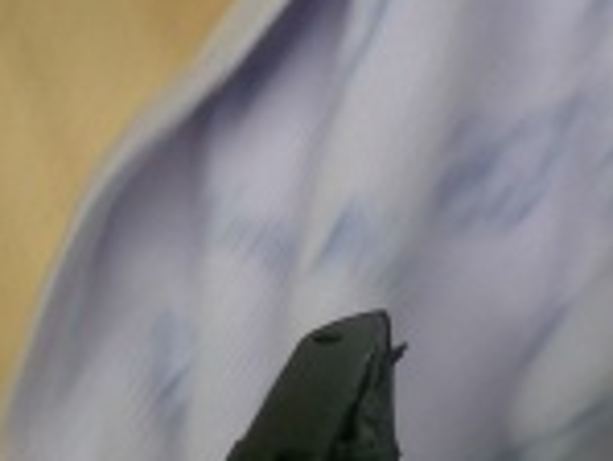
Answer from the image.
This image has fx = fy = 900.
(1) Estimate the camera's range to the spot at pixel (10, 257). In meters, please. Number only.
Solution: 0.184
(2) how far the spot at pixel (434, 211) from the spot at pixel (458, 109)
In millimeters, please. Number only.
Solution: 19
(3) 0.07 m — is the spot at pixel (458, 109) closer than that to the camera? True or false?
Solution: false
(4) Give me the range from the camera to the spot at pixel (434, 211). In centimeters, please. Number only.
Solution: 15.9
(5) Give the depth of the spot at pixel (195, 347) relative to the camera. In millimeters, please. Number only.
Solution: 169
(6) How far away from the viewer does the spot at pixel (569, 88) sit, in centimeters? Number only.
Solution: 15.9
